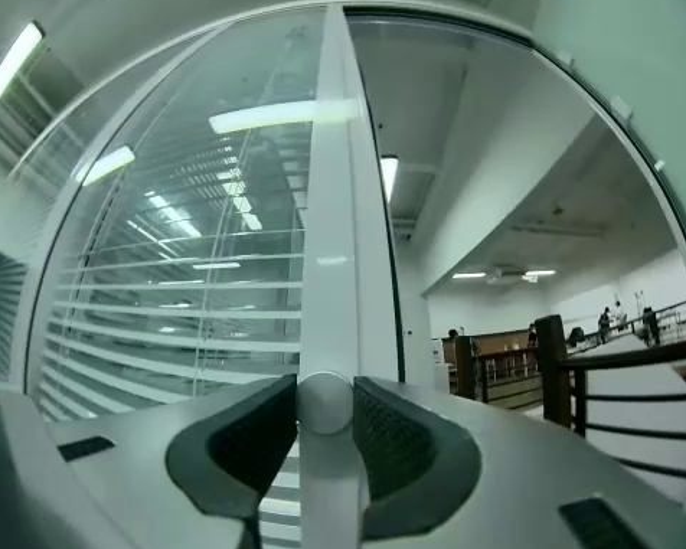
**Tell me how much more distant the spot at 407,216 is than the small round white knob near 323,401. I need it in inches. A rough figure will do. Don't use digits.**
One hundred fifty-one inches.

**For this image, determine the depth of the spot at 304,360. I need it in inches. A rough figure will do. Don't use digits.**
Five inches.

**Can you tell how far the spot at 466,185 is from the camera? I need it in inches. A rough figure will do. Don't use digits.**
Eighty-eight inches.

